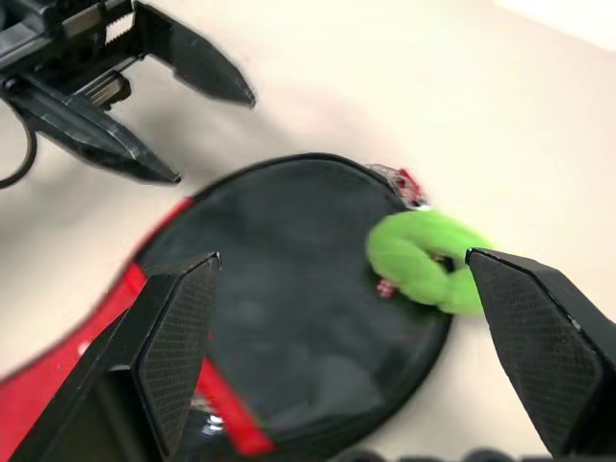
Operator: The point at (579, 426) is how far from the point at (253, 176)? (Unit: centimetres) Use a full sentence.
Robot: Going straight from the point at (253, 176) to the point at (579, 426) covers 22.8 centimeters.
Operator: Distance of the point at (300, 380) from the lens? (Unit: centimetres) Use a full sentence.
Robot: The range from the camera to the point at (300, 380) is 19.8 centimeters.
Operator: what is distance of the point at (302, 268) to the camera
(Unit: centimetres) Use a full sentence.
Robot: The point at (302, 268) sits 23.2 centimeters from the camera.
Operator: Need depth of the point at (489, 318) from the camera. (Unit: centimetres) Use a full sentence.
Robot: The camera sees the point at (489, 318) at a depth of 9.3 centimeters.
Operator: Compute the depth of the point at (66, 102) in camera coordinates. (Unit: centimetres) Use a full sentence.
Robot: From the viewpoint of this photo, the point at (66, 102) is 15.0 centimeters away.
Operator: Is the gap between the camera and the point at (253, 176) smaller than 20 centimeters?
Robot: no
Operator: How far off is the point at (380, 308) from whoever took this picture? (Unit: centimetres) Use a full sentence.
Robot: From where the picture was taken, the point at (380, 308) is about 21.6 centimeters away.
